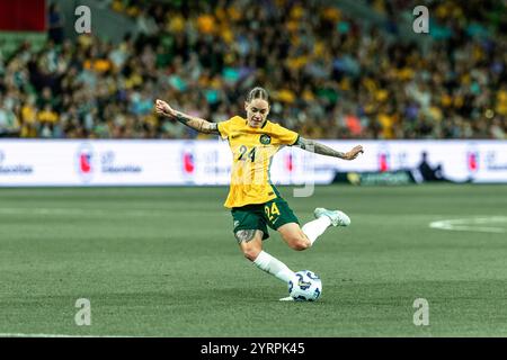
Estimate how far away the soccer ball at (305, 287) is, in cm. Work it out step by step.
Edge pixels: (288, 285), (322, 285)
True span ≈ 31.2 cm
Span in the image = 322 - 288 = 34 px
Focal length ≈ 1360 px
Distance from the camera = focal length × true span / span in the image = 1360 × 31.2 / 34 = 1248.0 cm
